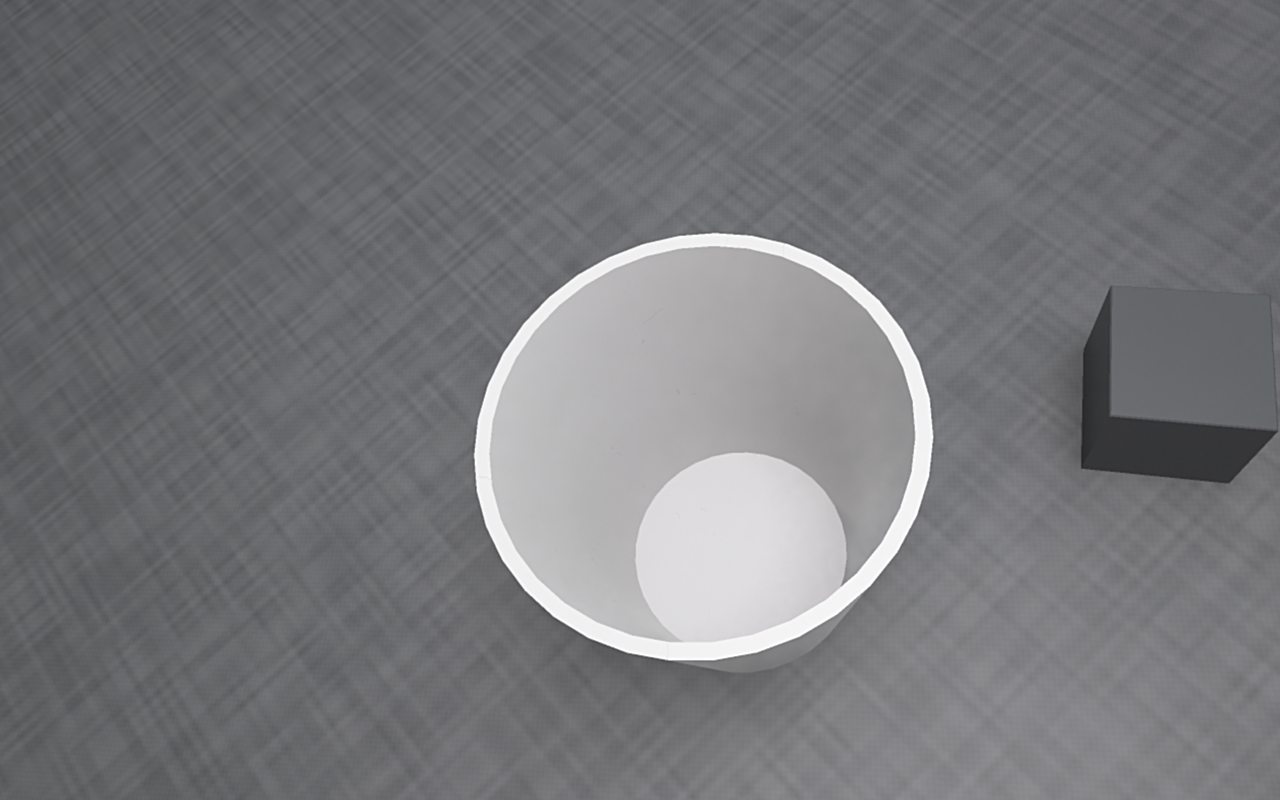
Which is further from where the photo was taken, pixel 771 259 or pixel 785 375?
pixel 785 375

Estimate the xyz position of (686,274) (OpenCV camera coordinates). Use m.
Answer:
(0.010, -0.027, 0.221)

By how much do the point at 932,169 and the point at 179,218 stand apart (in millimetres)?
255

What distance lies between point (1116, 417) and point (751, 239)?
0.316 feet

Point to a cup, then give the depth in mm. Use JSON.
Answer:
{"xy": [704, 450], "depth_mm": 279}

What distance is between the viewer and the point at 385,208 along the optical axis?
1.136 ft

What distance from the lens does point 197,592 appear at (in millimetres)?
300

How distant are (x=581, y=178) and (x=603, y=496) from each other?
0.126m

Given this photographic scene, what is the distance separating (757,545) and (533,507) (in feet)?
0.251

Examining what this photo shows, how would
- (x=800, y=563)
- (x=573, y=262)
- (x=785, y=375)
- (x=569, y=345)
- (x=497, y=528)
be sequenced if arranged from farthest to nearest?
(x=573, y=262), (x=800, y=563), (x=785, y=375), (x=569, y=345), (x=497, y=528)

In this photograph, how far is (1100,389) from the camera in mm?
249

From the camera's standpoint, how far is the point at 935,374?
284mm

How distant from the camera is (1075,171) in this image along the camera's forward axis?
0.992 ft

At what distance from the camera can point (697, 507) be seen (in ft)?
0.909

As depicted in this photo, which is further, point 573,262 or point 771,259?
point 573,262

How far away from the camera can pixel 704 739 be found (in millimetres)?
256

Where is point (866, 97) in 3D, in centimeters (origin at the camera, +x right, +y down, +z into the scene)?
(7.2, -9.6, 32.8)

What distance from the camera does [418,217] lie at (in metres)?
0.342
